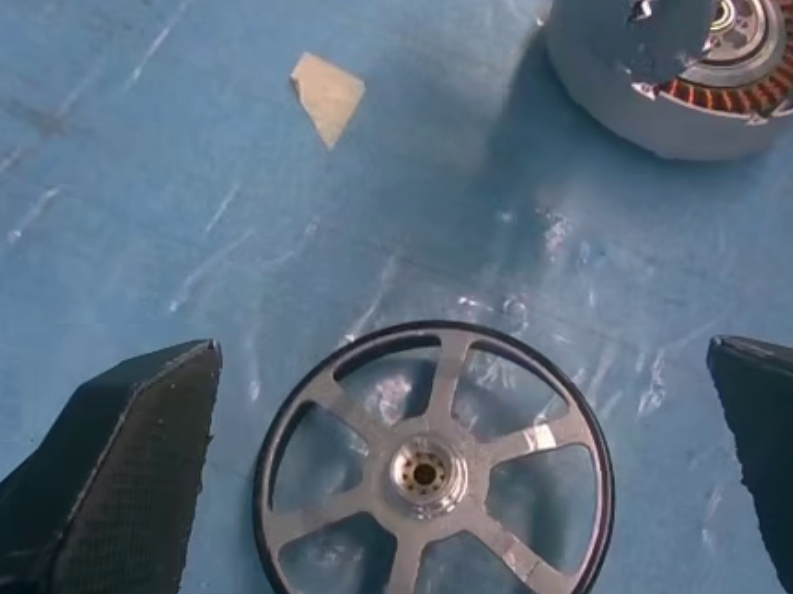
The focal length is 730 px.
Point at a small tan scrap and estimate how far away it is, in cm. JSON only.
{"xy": [328, 98], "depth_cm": 23.8}
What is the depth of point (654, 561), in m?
0.192
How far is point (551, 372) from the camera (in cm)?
19.2
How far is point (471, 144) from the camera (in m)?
0.237
